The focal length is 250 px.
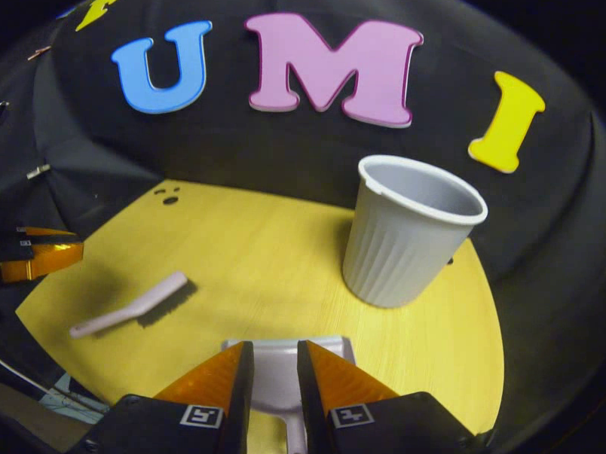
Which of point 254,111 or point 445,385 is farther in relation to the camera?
point 254,111

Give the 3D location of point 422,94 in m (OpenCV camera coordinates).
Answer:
(0.268, -0.328, 0.403)

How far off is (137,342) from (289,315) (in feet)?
1.020

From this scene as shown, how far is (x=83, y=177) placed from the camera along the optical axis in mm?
609

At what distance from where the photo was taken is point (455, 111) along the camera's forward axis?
0.401 m

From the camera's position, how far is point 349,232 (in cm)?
66.4

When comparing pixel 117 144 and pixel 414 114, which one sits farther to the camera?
pixel 117 144

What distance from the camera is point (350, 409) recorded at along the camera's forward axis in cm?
6.5

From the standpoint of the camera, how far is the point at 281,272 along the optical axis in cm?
52.2

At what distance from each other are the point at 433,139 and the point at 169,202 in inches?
32.21

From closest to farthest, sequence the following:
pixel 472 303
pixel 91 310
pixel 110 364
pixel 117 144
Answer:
pixel 110 364
pixel 91 310
pixel 472 303
pixel 117 144

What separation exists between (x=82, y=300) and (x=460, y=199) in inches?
34.32

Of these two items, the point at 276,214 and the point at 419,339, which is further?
the point at 276,214

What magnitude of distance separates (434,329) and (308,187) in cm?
54.1

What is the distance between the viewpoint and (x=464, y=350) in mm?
365

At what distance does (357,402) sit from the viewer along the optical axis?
7.5 cm

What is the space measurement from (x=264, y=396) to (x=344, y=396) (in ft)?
0.986

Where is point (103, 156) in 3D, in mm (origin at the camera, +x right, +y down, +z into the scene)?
(-758, -335, 665)

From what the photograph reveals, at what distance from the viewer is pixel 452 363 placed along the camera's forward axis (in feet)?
1.125

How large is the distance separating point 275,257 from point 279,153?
31.7 cm

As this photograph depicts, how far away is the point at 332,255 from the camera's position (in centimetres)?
58.0

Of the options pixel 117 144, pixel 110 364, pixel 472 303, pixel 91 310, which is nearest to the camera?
pixel 110 364

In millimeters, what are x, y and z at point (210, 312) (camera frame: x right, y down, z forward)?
(-177, 189, 417)
